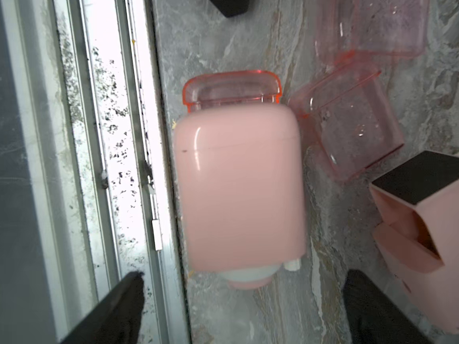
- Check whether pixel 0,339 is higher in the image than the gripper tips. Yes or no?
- no
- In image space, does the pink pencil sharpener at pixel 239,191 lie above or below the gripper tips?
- above
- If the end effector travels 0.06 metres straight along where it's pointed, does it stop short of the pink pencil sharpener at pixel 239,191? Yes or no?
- no
